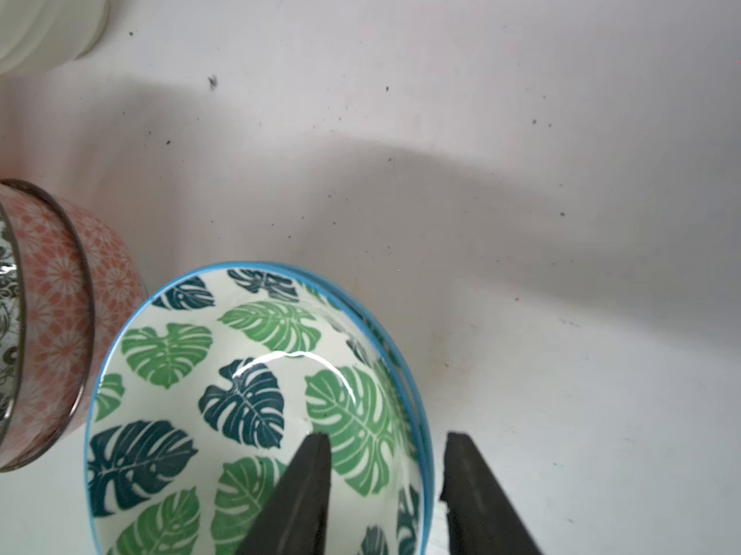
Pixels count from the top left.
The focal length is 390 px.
[INFO] lateral correction for the green leaf-print bowl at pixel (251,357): Left.
[INFO] the green leaf-print bowl approach-axis distance ahead of gripper: 6.4 cm.
